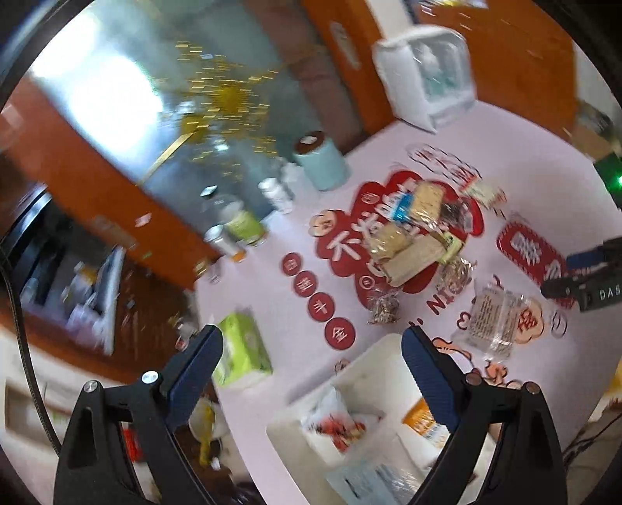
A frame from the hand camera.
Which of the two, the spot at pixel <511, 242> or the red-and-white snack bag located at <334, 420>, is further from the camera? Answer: The spot at pixel <511, 242>
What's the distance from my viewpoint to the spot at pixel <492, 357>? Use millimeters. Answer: 249 millimeters
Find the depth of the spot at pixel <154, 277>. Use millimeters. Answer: 1582 millimeters
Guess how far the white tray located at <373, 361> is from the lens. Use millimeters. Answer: 321 millimeters
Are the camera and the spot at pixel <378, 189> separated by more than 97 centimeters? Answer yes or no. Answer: No
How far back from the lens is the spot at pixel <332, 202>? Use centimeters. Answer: 57.8 centimeters
